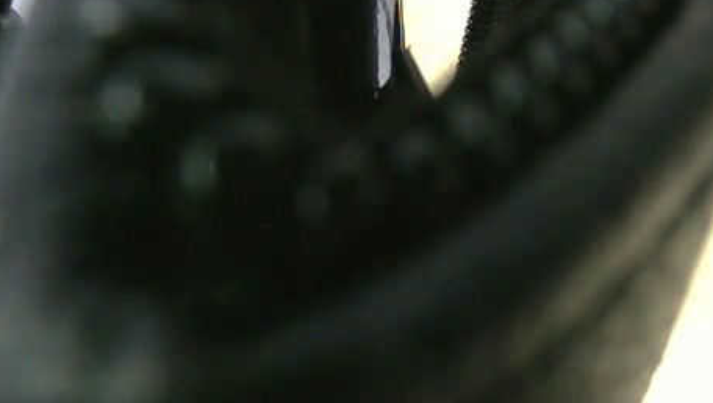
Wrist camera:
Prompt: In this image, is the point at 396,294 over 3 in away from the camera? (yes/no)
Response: No.

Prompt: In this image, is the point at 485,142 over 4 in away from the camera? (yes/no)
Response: No.

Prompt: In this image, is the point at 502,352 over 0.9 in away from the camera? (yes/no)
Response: Yes.

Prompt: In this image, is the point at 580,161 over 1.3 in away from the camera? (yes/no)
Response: Yes.

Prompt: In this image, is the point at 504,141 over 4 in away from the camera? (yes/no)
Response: No.

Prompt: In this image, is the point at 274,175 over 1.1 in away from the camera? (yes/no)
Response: Yes.

